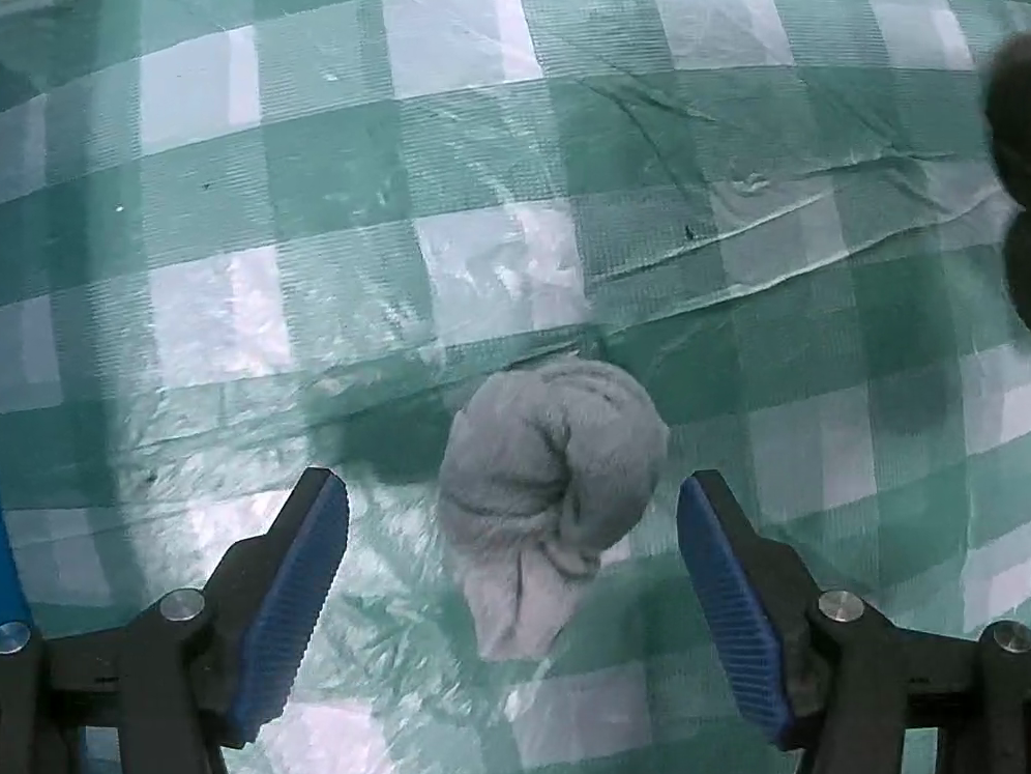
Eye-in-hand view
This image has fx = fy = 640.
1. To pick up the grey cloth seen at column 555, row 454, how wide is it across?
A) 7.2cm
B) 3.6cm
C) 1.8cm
B
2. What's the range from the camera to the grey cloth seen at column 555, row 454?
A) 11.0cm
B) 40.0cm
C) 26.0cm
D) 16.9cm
A
